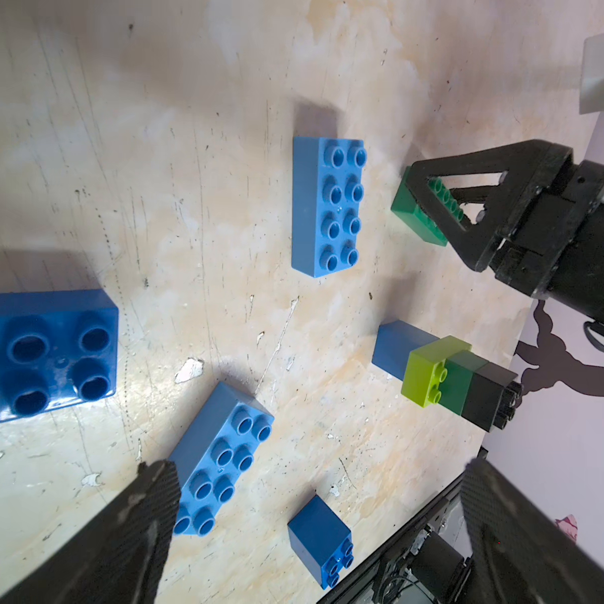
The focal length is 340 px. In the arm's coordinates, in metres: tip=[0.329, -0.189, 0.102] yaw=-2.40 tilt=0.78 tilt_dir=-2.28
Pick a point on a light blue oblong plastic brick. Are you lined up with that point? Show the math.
Light blue oblong plastic brick: pixel (223, 456)
Going straight down, the gripper lands at: (181, 354)
Offset right in the picture: about 0.005 m
Offset up in the picture: about -0.047 m
Picture right, in the arm's axes = (cos(yaw), sin(yaw)) = (cos(-2.40), sin(-2.40)) = (-0.737, -0.675)
Picture up, in the arm's axes = (-sin(yaw), cos(yaw)) = (0.675, -0.737)
Move = offset right * picture right + offset up * picture up = 0.005 * (-0.737, -0.675) + (-0.047) * (0.675, -0.737) = (-0.035, 0.031) m
New position = tip + move = (0.329, -0.189) + (-0.035, 0.031) = (0.294, -0.158) m
Distance to move = sqrt((-0.035)^2 + 0.031^2) = 0.047 m
Lined up (within 0.02 m)? 0.047 >= 0.02, so no
